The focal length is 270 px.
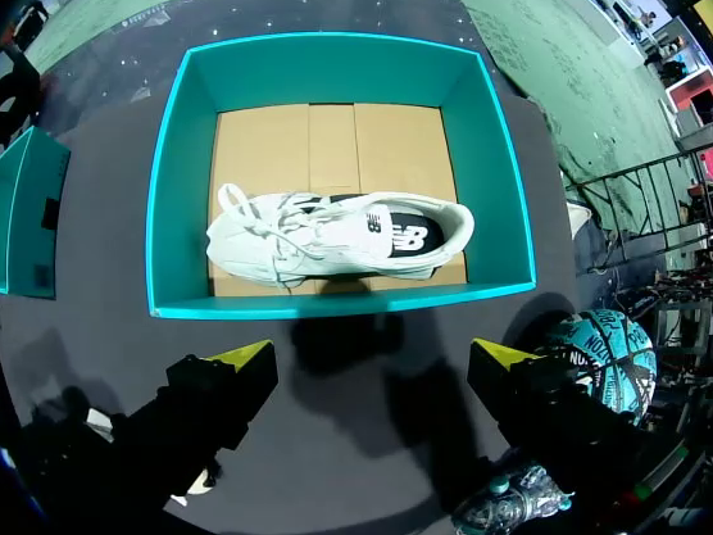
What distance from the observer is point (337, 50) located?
24.6cm

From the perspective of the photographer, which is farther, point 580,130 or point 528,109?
point 580,130

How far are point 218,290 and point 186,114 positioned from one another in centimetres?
22.2

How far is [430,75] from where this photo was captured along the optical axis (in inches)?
11.52

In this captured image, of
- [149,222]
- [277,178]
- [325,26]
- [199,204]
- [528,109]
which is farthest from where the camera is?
[325,26]

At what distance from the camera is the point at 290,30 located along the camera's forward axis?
105.8 cm

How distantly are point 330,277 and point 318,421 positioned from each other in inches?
7.99

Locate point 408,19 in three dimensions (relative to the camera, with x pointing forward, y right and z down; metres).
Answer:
(1.254, 0.326, -1.680)

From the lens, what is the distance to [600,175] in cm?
137.9

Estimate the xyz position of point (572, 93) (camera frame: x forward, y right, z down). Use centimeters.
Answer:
(141.5, 185.8, -148.0)

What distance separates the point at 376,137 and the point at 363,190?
0.278 feet

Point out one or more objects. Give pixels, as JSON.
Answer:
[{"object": "teal shoebox", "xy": [343, 300]}]

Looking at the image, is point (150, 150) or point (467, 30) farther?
point (467, 30)

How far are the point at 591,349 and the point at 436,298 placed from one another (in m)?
0.229

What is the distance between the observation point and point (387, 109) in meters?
0.363

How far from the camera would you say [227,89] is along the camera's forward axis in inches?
11.11

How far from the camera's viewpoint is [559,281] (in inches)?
15.72

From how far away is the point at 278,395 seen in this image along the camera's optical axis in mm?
328
